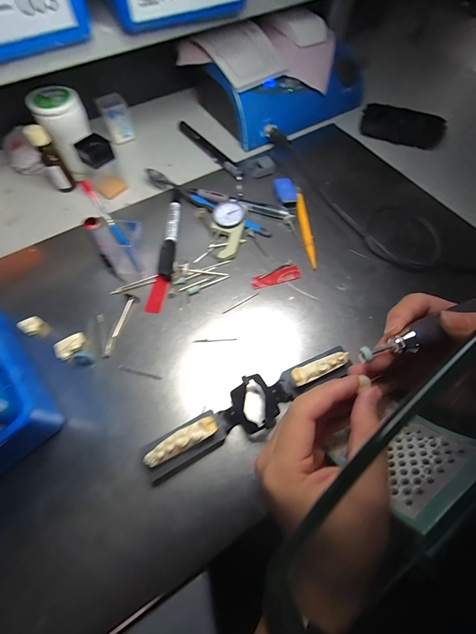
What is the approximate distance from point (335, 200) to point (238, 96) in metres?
0.181

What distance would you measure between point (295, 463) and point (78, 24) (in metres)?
0.402

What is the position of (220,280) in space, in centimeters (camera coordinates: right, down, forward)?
(-1.9, -4.0, 31.3)

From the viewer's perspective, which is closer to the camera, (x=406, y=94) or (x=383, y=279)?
(x=383, y=279)

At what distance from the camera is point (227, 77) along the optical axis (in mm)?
360

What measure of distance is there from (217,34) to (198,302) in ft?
1.197

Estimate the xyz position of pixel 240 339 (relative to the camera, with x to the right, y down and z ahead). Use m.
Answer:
(0.002, 0.022, 0.280)

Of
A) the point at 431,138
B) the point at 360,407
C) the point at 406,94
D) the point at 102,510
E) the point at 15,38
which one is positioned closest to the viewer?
the point at 360,407

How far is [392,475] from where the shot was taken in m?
0.234

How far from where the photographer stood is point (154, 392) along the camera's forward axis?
0.256m

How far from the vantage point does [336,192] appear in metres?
0.368

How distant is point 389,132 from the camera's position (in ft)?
1.421

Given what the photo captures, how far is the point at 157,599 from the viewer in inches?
7.91

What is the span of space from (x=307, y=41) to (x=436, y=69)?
2.007 ft

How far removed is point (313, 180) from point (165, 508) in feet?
1.315

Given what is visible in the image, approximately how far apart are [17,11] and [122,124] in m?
0.179

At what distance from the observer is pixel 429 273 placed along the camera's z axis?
31.8 centimetres

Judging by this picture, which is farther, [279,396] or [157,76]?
[157,76]

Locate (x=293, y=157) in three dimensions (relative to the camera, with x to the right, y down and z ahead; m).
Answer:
(0.078, -0.227, 0.409)

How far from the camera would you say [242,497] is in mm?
225

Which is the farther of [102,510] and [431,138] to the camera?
[431,138]

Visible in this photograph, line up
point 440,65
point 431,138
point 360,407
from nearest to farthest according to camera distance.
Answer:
point 360,407 < point 431,138 < point 440,65

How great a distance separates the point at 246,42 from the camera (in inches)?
14.65
